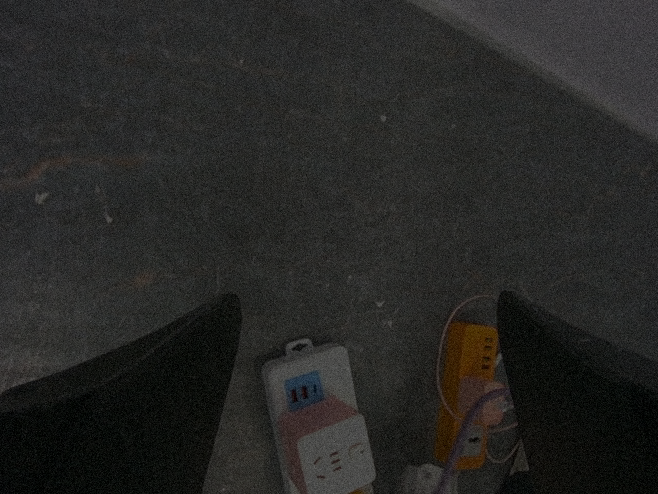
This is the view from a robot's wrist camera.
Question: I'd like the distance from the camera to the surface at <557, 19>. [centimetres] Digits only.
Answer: 51.5

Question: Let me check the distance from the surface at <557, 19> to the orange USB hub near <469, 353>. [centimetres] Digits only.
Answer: 41.7

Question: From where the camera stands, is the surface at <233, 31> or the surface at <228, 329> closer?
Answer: surface at <228, 329>

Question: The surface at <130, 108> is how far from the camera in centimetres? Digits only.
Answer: 39.2

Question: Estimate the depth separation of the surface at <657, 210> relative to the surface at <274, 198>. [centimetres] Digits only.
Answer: 25.4

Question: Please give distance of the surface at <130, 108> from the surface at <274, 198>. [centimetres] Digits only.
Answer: 14.2

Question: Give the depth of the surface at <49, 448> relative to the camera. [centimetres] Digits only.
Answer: 6.5

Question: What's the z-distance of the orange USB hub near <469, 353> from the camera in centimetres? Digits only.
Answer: 48.2

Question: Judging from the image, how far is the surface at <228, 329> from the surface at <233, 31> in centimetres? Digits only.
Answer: 37.2

